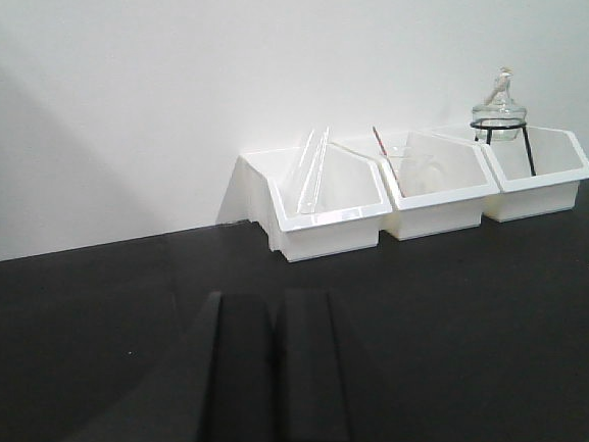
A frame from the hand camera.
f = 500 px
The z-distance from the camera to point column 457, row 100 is 899 mm.
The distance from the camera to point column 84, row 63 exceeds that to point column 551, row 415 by 324 mm.
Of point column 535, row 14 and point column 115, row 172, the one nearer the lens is point column 115, row 172.
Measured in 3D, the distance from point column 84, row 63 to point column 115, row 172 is 161 mm.
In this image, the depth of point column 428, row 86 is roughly 873 mm.
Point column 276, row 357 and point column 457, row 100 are 890 mm apart.
